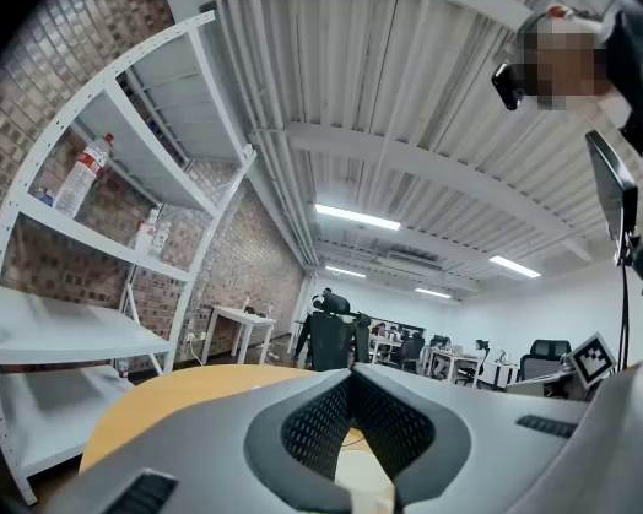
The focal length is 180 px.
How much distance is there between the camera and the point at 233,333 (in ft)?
7.959

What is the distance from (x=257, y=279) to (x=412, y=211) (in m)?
2.592

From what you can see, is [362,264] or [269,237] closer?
[269,237]

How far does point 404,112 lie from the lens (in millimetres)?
1347

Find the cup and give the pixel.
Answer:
[362, 474]

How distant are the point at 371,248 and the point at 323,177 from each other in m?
2.114

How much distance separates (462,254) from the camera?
108.55 inches

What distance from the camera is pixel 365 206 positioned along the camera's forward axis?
2849 millimetres

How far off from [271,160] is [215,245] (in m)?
1.089

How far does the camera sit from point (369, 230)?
306.2cm

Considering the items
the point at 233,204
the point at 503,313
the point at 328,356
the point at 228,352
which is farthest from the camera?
the point at 503,313

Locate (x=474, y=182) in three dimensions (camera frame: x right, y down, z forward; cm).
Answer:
(153.1, -83.2, 148.4)

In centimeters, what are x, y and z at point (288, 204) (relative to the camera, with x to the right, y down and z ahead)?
(-46.3, -74.4, 261.8)

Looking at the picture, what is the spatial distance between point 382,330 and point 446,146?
12.356 feet

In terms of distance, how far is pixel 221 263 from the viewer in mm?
2013

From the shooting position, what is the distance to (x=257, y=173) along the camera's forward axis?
7.052ft

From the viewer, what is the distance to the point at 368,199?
100.61 inches

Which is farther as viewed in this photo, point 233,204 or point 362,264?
point 362,264
